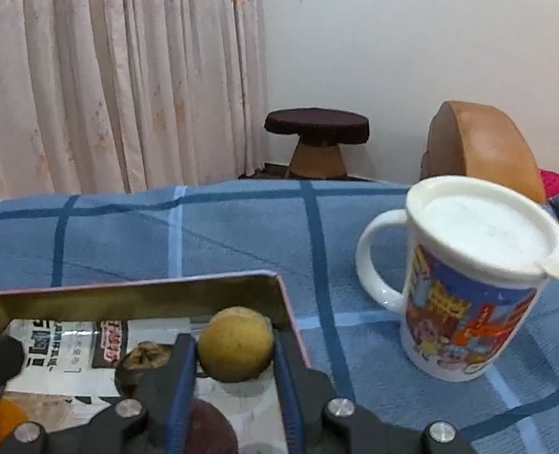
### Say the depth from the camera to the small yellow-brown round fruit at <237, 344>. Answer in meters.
Close to 0.107 meters.

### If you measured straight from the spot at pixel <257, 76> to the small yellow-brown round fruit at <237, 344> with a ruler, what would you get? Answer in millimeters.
Best guess: 2411 millimeters.

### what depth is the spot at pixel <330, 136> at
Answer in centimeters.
Around 187.2 centimeters.

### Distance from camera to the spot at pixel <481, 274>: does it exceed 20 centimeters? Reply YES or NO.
NO

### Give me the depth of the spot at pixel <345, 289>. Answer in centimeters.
Its depth is about 23.8 centimeters.

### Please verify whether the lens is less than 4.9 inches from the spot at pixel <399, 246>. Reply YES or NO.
NO

